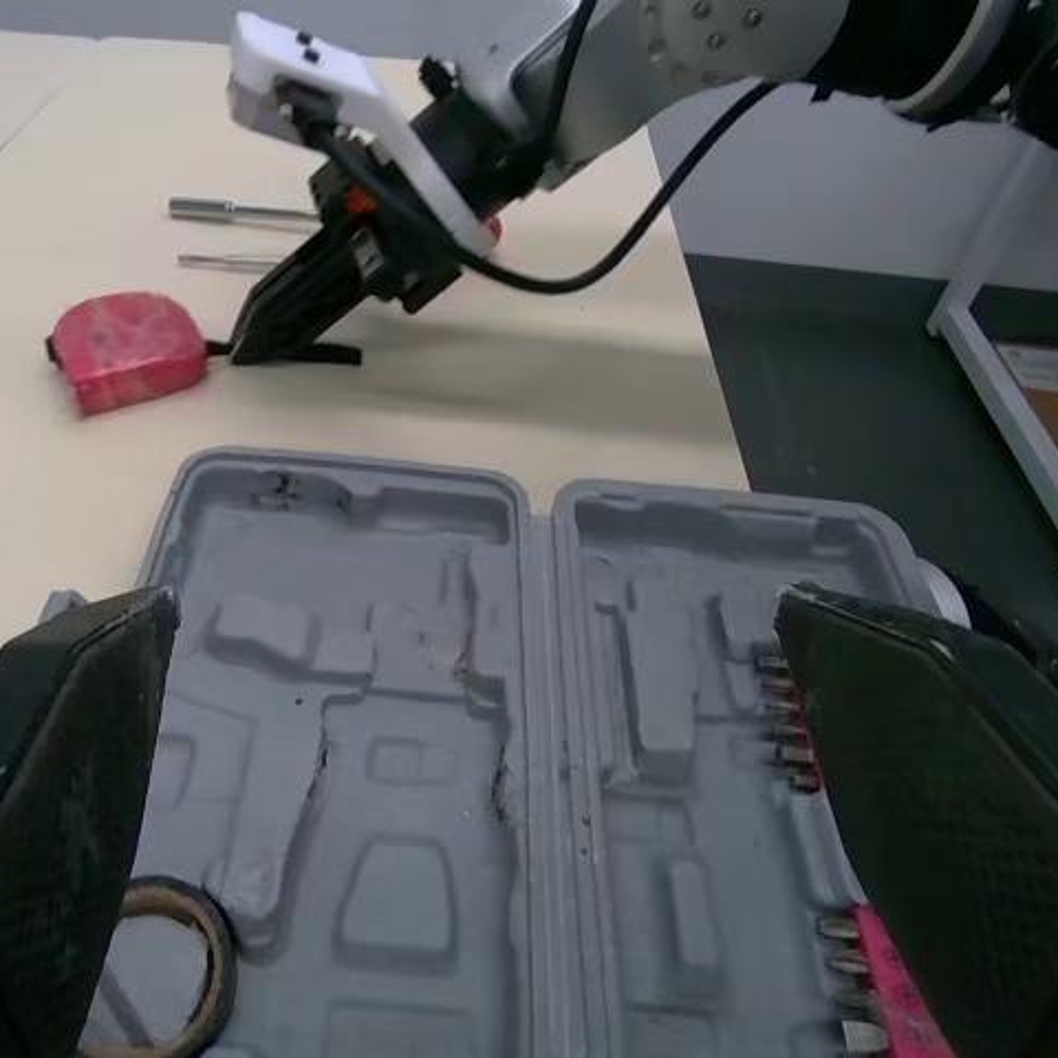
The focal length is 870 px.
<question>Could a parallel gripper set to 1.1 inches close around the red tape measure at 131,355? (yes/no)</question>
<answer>no</answer>
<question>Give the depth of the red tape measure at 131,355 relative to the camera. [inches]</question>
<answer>That's 13.2 inches.</answer>
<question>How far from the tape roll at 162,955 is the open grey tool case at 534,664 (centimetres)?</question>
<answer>I'd say 12.1 centimetres.</answer>
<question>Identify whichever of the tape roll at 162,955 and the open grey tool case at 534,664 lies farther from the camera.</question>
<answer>The open grey tool case is more distant.</answer>
